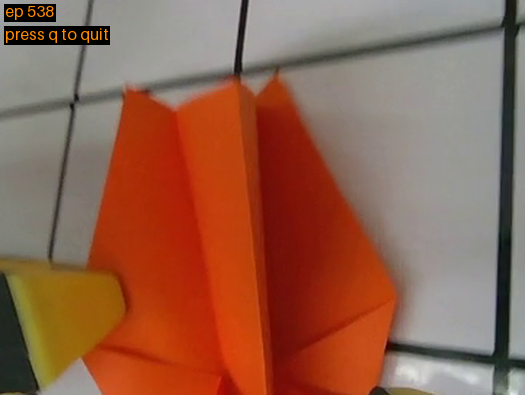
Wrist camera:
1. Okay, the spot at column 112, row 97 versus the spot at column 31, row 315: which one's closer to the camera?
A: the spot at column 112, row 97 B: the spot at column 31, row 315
B: the spot at column 31, row 315
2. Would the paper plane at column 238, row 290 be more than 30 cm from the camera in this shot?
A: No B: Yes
A: No
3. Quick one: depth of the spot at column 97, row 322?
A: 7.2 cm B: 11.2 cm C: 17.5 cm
C: 17.5 cm
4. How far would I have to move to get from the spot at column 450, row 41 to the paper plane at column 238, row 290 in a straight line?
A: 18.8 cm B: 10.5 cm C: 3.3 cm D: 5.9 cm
B: 10.5 cm
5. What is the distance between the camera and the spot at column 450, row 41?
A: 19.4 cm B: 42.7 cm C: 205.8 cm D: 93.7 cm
A: 19.4 cm
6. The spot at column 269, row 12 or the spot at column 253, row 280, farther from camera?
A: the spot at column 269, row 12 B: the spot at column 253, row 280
A: the spot at column 269, row 12
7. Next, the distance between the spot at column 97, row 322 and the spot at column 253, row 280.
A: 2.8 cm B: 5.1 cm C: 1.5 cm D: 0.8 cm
B: 5.1 cm
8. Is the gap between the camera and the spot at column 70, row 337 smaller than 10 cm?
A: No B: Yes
A: No
